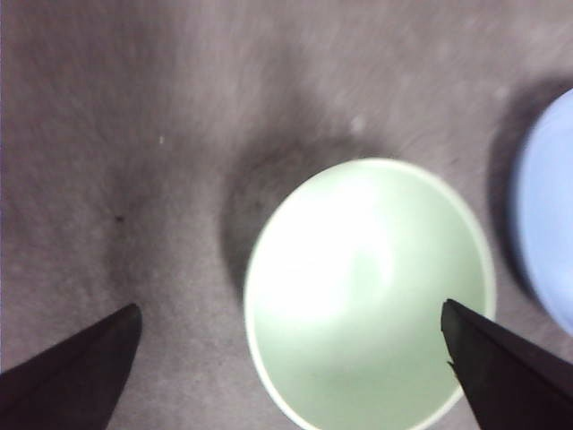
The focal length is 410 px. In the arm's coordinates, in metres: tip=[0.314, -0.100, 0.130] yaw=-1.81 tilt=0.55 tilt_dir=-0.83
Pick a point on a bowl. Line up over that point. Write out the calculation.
Bowl: pixel (367, 288)
Going straight down, the gripper lands at: (252, 295)
Offset right in the image ≈ 0.084 m
Offset up in the image ≈ -0.003 m
Image right, in the arm's axes = (cos(yaw), sin(yaw)) = (cos(-1.81), sin(-1.81)) = (-0.237, -0.972)
Image up, in the arm's axes = (-sin(yaw), cos(yaw)) = (0.972, -0.237)
Move = offset right × image right + offset up × image up = 0.084 × (-0.237, -0.972) + (-0.003) × (0.972, -0.237) = (-0.023, -0.081) m
Target = tip + move = (0.314, -0.100) + (-0.023, -0.081) = (0.291, -0.181) m
Length of the move = √((-0.023)² + (-0.081)²) = 0.084 m
Already lined up (within 0.02 m)? 0.084 ≥ 0.02, so no
